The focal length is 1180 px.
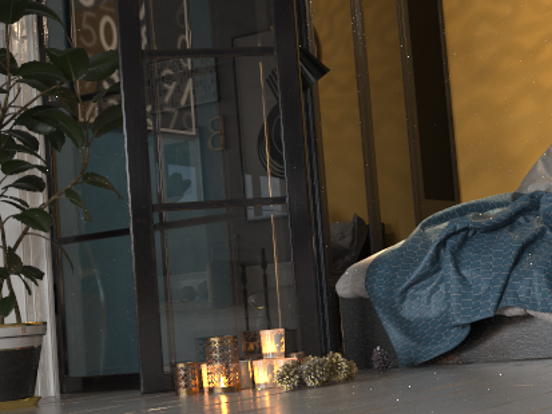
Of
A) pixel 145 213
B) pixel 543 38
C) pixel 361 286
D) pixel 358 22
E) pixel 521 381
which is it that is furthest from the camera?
pixel 543 38

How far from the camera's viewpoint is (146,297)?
166 inches

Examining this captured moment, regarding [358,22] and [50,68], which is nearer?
[50,68]

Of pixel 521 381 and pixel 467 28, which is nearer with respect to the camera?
pixel 521 381

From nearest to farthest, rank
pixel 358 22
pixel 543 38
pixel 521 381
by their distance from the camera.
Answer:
pixel 521 381 → pixel 358 22 → pixel 543 38

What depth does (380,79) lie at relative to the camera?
20.8ft

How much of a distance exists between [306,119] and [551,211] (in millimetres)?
1727

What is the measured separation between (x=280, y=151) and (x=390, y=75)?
2.25 meters

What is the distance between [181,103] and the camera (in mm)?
4307

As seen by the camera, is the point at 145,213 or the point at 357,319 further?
the point at 357,319

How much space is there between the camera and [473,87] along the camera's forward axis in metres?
6.91

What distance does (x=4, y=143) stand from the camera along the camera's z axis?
14.5 feet

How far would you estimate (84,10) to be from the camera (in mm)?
5064

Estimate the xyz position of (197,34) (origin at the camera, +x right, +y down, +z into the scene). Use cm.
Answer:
(-28, -63, 434)

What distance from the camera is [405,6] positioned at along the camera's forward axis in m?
6.66

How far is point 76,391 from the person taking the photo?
5.01 meters

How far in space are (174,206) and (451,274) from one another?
105cm

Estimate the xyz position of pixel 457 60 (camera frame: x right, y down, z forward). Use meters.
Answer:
(1.08, -0.87, 6.98)

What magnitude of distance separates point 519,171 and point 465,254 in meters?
2.40

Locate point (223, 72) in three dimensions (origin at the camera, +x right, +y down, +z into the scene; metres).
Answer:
(-0.19, -0.49, 4.34)

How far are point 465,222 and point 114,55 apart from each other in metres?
1.47

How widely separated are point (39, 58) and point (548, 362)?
2557mm

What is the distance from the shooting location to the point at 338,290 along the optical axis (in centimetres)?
483
